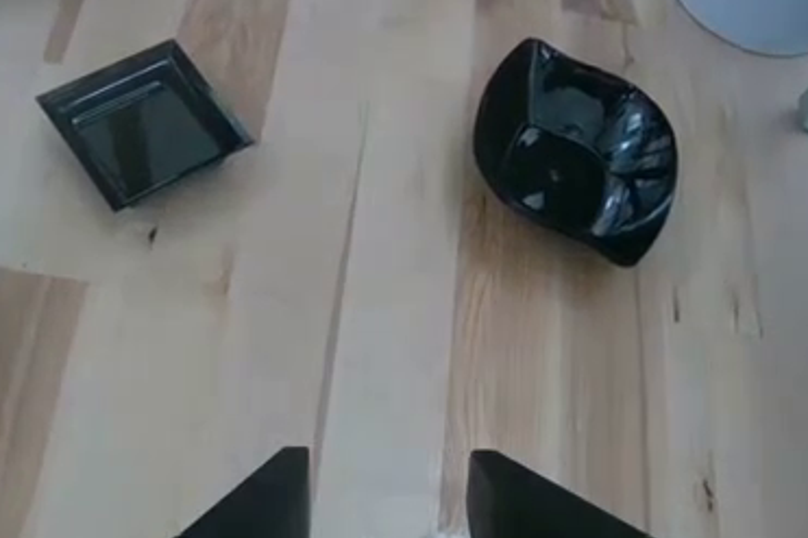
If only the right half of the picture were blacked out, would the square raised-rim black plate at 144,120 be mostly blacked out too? no
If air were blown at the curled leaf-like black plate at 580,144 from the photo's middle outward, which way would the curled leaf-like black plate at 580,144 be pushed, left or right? right
